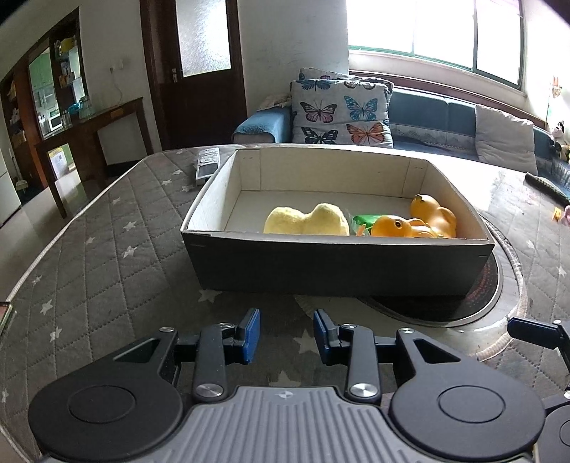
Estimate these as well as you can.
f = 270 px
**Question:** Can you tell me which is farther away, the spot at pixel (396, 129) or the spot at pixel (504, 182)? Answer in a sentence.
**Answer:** Between the spot at pixel (396, 129) and the spot at pixel (504, 182), the object deeper in the scene is the spot at pixel (396, 129).

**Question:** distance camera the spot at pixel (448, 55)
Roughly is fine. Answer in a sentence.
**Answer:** In this image, the depth of the spot at pixel (448, 55) is roughly 1.7 m.

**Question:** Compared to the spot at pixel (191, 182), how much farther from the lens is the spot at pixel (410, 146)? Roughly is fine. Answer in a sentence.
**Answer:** Along the optical axis, the spot at pixel (410, 146) lies beyond the spot at pixel (191, 182) by 1.1 m.

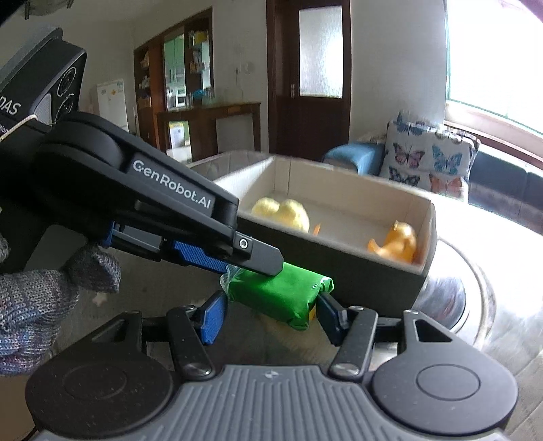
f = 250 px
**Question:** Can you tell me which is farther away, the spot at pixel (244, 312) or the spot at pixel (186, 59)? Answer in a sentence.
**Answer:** Between the spot at pixel (244, 312) and the spot at pixel (186, 59), the object deeper in the scene is the spot at pixel (186, 59).

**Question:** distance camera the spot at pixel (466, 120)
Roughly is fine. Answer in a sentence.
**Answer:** In this image, the depth of the spot at pixel (466, 120) is roughly 1.6 m.

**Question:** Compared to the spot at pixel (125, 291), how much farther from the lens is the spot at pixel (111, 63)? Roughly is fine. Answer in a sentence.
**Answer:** Along the optical axis, the spot at pixel (111, 63) lies beyond the spot at pixel (125, 291) by 2.7 m.

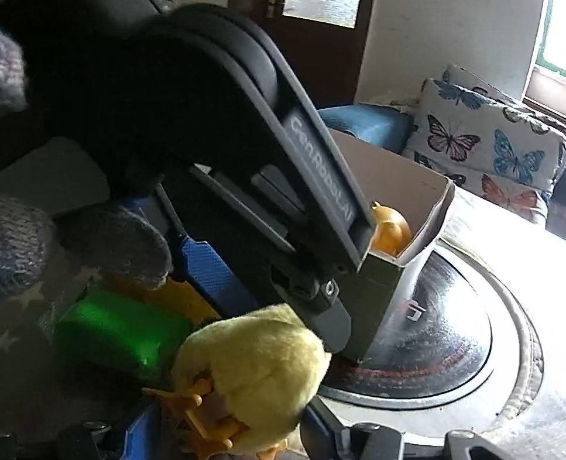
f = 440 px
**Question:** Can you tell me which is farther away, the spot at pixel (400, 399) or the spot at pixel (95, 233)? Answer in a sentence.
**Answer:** Between the spot at pixel (400, 399) and the spot at pixel (95, 233), the object deeper in the scene is the spot at pixel (400, 399).

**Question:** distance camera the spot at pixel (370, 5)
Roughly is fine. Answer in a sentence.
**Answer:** In this image, the depth of the spot at pixel (370, 5) is roughly 1.9 m.

